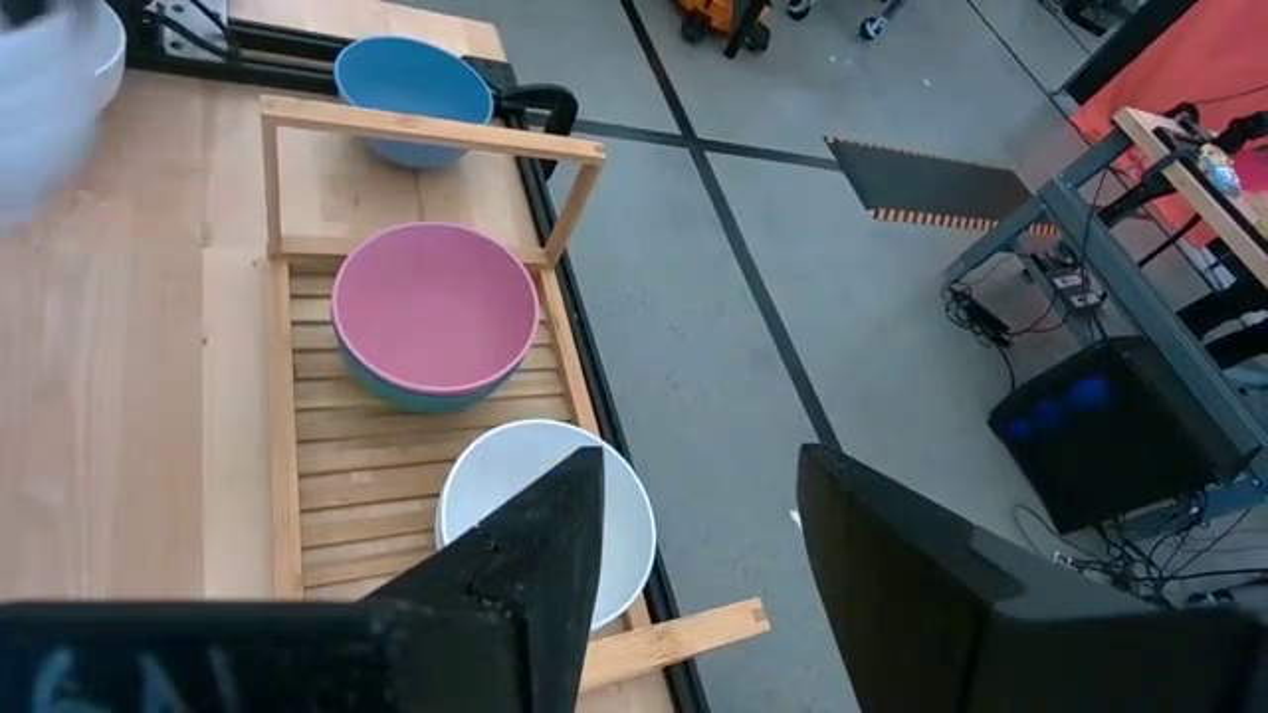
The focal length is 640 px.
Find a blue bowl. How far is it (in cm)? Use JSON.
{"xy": [399, 76], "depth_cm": 66.5}
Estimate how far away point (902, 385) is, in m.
2.134
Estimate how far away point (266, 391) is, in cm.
48.5
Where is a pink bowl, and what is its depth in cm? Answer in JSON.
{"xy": [432, 298], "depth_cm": 52.2}
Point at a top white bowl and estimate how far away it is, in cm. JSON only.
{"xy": [522, 448], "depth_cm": 45.8}
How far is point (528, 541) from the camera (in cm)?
6.9
